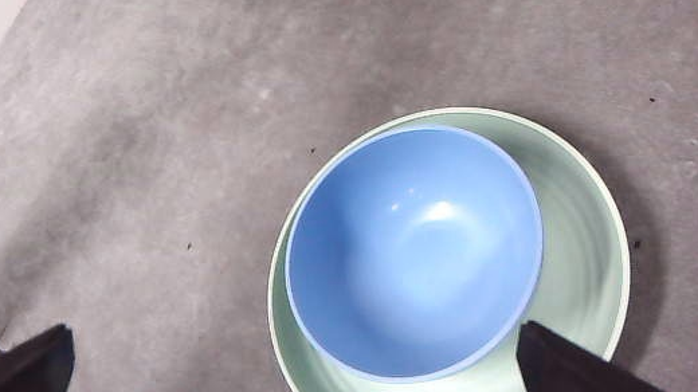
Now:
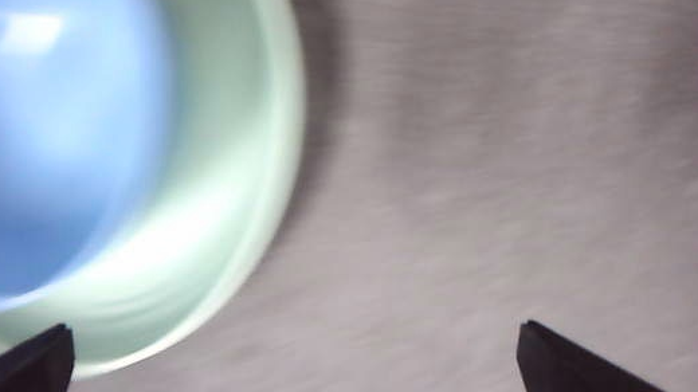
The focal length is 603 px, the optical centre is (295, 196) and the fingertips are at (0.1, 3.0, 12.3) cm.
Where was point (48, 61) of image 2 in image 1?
[437, 235]
